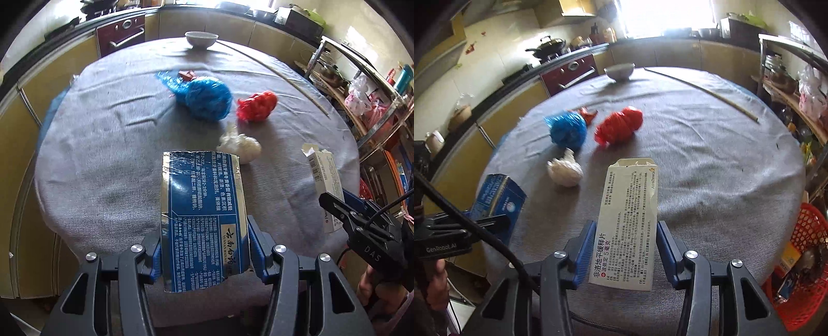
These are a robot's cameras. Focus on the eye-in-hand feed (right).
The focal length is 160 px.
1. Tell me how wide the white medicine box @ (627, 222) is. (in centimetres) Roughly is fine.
4 cm
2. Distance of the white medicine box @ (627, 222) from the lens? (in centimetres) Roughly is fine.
11 cm
